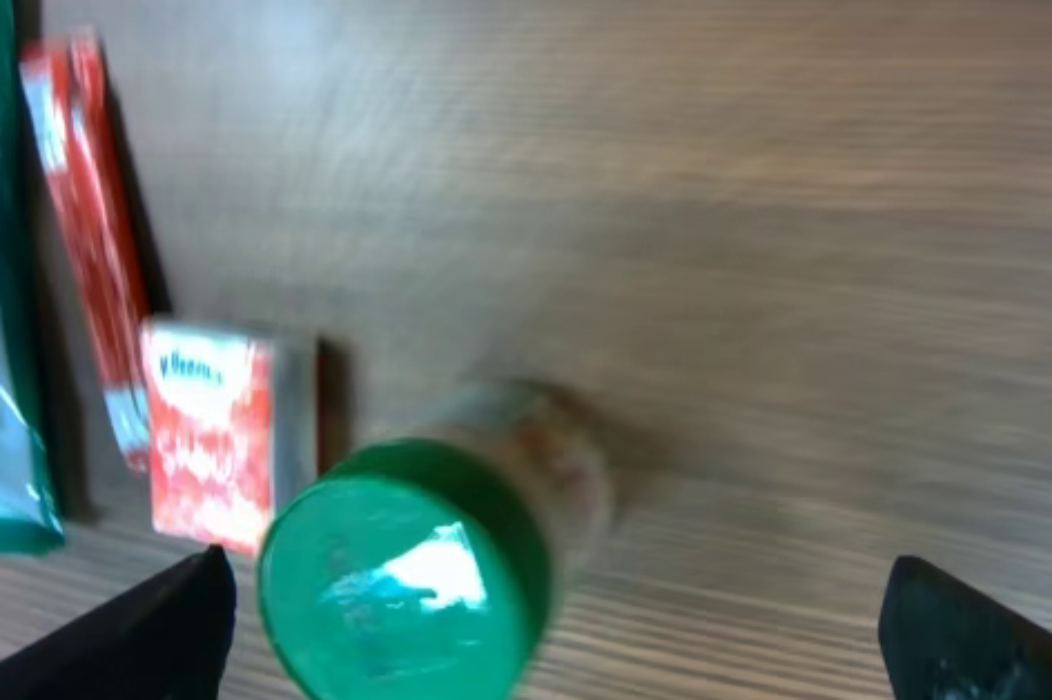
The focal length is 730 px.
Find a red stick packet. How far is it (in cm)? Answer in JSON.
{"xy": [61, 63], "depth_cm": 25.2}
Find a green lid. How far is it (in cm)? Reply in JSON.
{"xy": [402, 571], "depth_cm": 15.3}
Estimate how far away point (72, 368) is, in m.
0.283
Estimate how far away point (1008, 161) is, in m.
0.178
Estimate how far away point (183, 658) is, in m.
0.082
